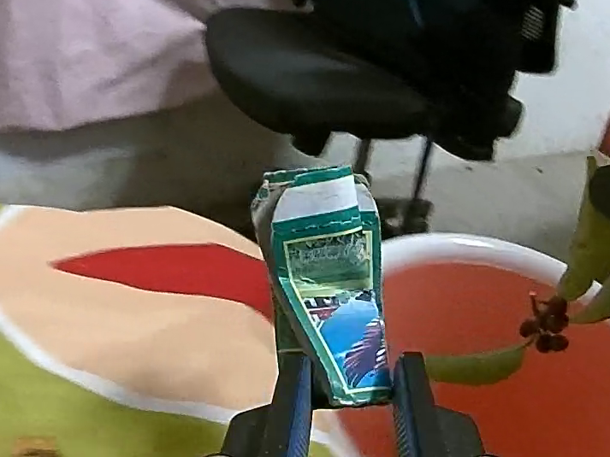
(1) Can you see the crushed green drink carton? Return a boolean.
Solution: True
